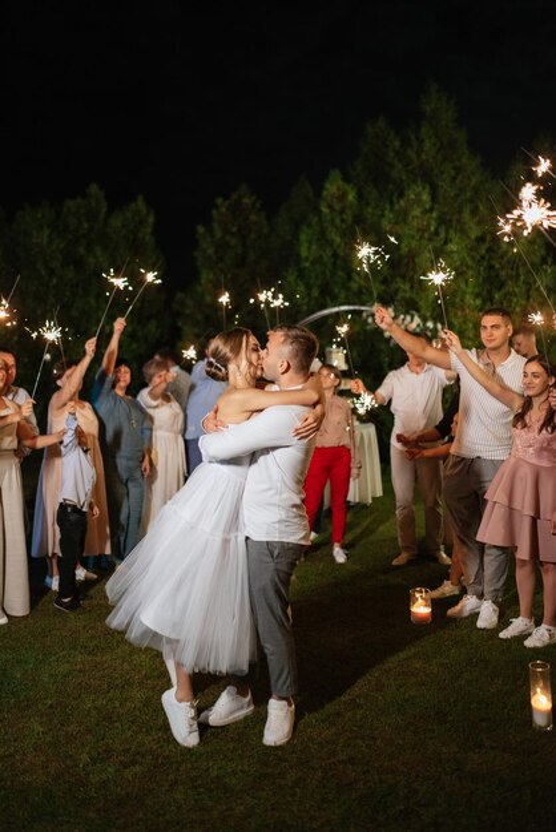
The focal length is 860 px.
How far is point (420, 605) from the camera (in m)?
6.459
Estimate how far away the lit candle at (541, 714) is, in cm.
456.2
